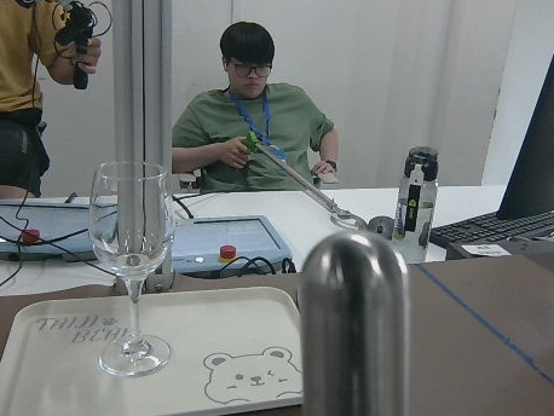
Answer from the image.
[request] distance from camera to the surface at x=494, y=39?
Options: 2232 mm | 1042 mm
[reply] 2232 mm
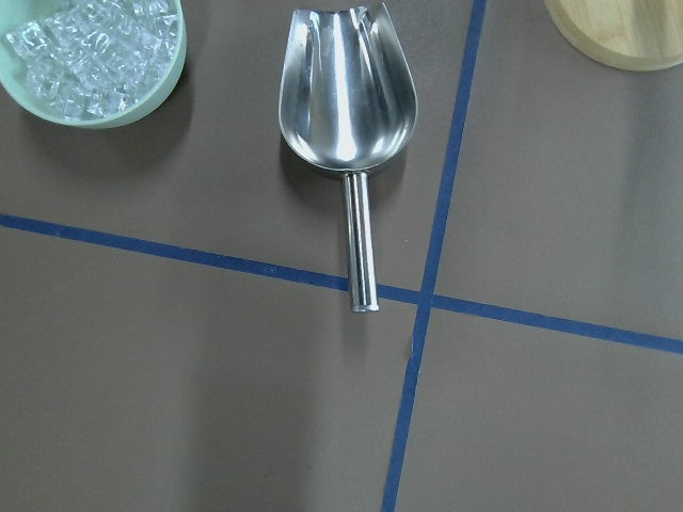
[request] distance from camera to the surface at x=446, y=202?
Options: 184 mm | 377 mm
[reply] 377 mm
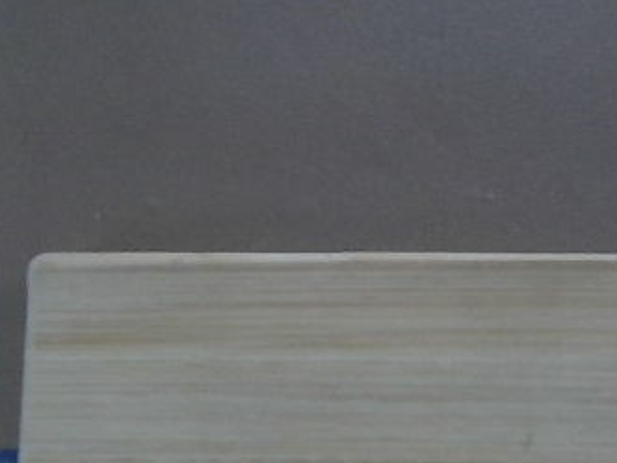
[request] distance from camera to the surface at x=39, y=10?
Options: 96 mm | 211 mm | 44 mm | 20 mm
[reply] 211 mm
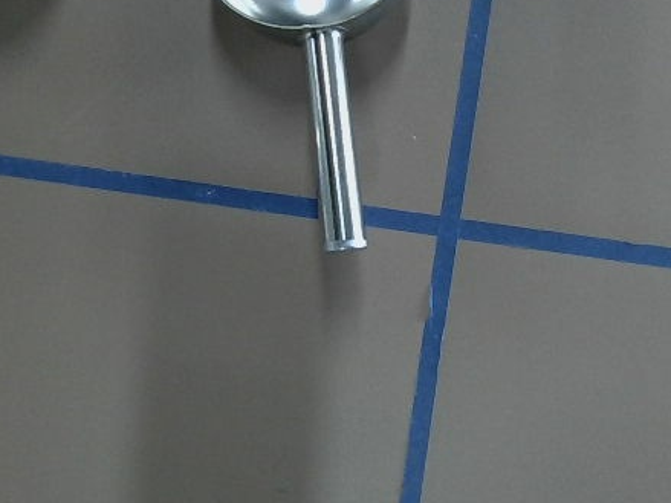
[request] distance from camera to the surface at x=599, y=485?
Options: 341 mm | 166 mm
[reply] 341 mm
